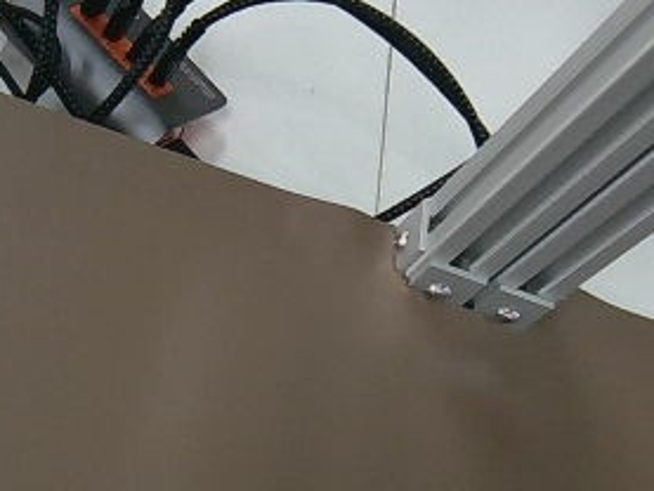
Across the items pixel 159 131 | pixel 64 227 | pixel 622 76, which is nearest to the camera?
pixel 622 76

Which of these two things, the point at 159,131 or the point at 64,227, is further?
the point at 159,131

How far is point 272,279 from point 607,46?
0.15 m

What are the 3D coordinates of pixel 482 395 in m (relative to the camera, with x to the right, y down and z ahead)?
(0.064, 0.062, 0.452)

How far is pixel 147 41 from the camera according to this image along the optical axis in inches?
20.00

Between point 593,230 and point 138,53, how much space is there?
22.2 centimetres

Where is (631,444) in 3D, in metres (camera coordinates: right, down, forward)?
(0.132, 0.087, 0.476)

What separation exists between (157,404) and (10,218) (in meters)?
0.09

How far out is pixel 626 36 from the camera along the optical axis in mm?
365

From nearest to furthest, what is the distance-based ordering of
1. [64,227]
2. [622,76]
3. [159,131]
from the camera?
[622,76], [64,227], [159,131]

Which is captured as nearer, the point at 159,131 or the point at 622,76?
the point at 622,76

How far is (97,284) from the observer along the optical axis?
0.40 metres

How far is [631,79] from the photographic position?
1.183 ft

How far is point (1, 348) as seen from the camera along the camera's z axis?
36.9 cm

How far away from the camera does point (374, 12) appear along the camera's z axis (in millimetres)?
487

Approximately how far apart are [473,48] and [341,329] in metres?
0.31

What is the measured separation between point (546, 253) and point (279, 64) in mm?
226

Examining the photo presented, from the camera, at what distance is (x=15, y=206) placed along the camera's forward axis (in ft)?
1.31

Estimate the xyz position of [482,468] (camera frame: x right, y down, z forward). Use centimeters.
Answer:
(6.2, 8.9, 43.4)

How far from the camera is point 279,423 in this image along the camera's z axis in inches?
15.85

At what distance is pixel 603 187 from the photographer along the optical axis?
0.41 m

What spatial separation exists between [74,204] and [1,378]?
0.08 metres
